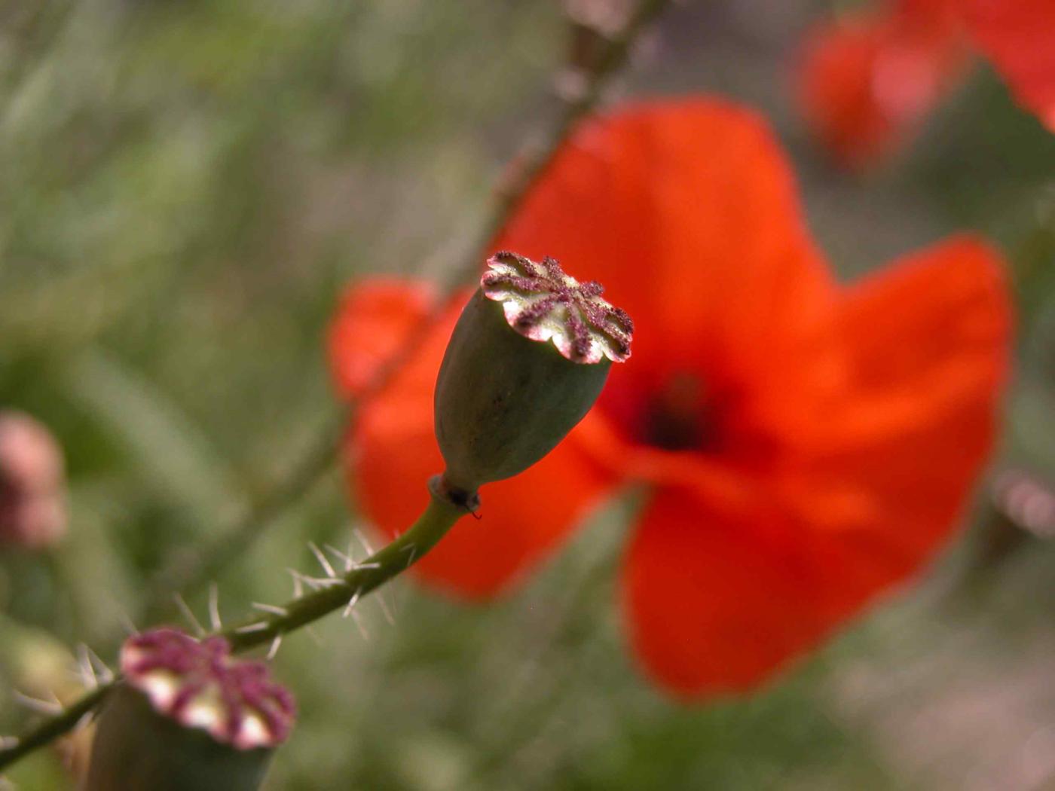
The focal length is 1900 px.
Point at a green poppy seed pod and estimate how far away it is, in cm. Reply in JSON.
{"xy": [522, 371], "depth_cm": 10.9}
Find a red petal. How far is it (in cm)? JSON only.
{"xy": [843, 488], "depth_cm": 21.2}
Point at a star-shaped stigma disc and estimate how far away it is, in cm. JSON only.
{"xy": [557, 308], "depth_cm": 10.8}
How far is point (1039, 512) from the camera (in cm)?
27.0
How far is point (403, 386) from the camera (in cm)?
18.6
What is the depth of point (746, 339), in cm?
21.4
